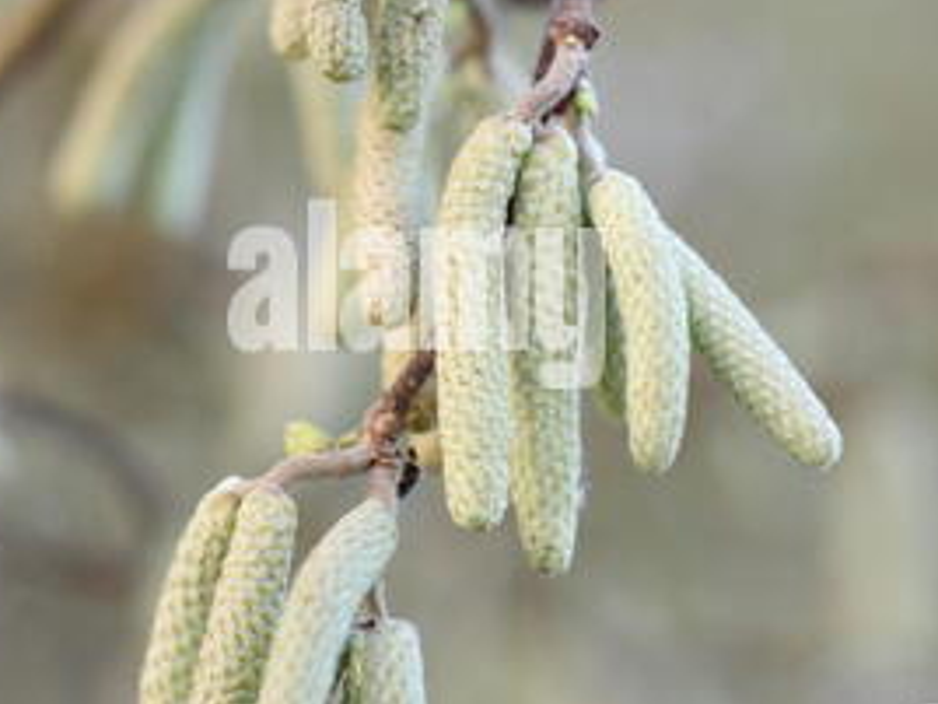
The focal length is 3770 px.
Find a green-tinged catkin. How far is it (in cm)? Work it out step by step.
Location: (547, 355)
Opposite edges: (547, 572), (551, 131)
Span in pixels = √((551 − 547)² + (572 − 131)²) = 441 px
True span ≈ 3.9 cm
Distance from the camera = focal length × true span ÷ span in pixels = 3770 × 3.9 ÷ 441 = 33.3 cm
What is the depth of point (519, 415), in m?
0.333
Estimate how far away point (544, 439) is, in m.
0.332
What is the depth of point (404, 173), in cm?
35.7
